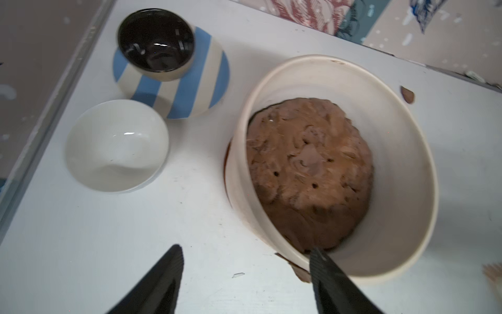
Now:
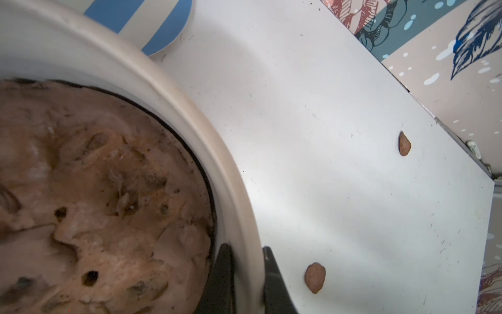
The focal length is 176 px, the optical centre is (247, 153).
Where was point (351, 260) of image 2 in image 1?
hidden
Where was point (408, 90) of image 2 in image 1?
[392, 55]
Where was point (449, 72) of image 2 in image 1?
[419, 29]
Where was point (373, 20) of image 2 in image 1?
[344, 20]
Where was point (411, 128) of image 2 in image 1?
[408, 80]
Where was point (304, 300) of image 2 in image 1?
hidden
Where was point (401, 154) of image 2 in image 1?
[409, 102]
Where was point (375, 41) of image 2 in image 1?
[351, 33]
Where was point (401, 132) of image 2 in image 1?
[401, 86]
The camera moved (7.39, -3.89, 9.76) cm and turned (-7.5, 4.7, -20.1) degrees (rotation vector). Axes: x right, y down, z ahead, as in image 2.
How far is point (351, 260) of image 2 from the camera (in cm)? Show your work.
Match in image 1: hidden, so can't triangulate
Depth ~ 31.2 cm
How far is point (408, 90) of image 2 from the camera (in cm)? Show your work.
Match in image 1: (392, 55)
Lens distortion: small, but non-square pixels can throw off triangulation
Depth ~ 43.1 cm
